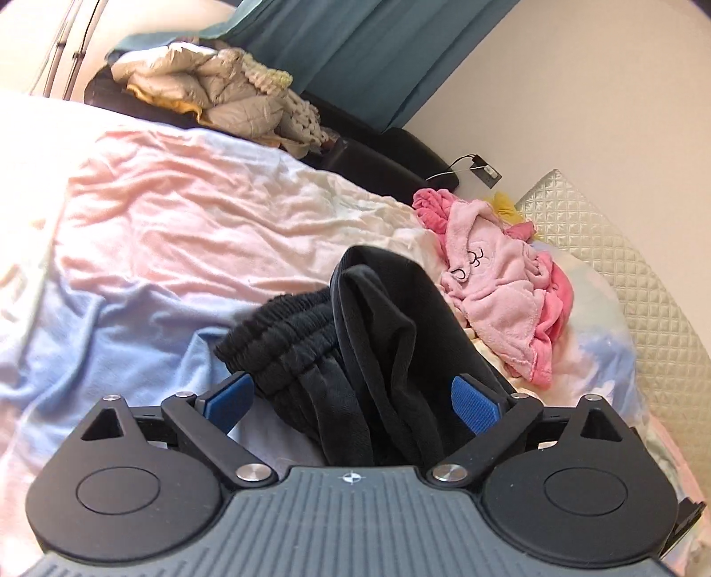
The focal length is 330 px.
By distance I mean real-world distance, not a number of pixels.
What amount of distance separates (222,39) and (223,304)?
128.7cm

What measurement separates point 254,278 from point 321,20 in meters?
1.46

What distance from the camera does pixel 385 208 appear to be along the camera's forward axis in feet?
2.16

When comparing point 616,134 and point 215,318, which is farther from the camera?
point 616,134

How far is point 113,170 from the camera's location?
262 millimetres

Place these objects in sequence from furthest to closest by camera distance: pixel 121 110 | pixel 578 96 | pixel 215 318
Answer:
pixel 578 96
pixel 121 110
pixel 215 318

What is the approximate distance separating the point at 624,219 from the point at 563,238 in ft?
1.00

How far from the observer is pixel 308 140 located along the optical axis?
3.884 ft

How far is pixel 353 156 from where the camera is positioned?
1047 mm

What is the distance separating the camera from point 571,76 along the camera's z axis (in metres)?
1.07

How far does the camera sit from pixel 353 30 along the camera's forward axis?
3.909 feet

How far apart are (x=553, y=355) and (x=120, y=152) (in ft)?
2.71

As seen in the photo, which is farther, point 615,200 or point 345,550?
point 615,200

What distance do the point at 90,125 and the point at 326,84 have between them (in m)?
1.45

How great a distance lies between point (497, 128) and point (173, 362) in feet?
5.56

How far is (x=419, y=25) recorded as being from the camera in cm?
128.1

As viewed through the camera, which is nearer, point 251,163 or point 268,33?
point 251,163

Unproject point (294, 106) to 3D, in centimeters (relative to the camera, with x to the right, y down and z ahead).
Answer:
(-21.6, -71.6, 109.8)

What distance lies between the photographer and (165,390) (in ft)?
0.58

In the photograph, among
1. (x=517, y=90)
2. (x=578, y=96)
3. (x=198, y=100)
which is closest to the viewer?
(x=198, y=100)

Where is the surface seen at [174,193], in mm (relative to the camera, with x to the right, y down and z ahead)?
(-192, -112, 312)

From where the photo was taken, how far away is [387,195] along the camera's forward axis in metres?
1.16

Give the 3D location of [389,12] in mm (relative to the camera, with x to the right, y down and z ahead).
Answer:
(187, -1391, 1178)
